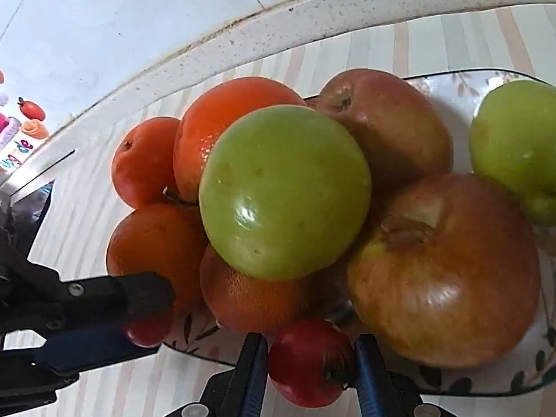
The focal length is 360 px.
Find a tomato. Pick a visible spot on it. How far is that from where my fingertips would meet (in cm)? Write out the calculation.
Where the fingertips would meet: pixel (312, 351), depth ≈ 12.9 cm
Tomato: pixel (310, 363), depth ≈ 11.0 cm
Ahead = object depth − fingertip depth = 11.0 − 12.9 = -1.9 cm
Right of the fingertips ≈ -0.1 cm
Down from the fingertips ≈ -0.2 cm
Straight-line distance = √(ahead² + right² + down²) = √((-1.9)² + (-0.1)² + (-0.2)²) = 1.9 cm
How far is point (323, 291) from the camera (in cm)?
14.4
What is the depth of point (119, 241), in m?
0.17
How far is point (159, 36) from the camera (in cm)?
30.5
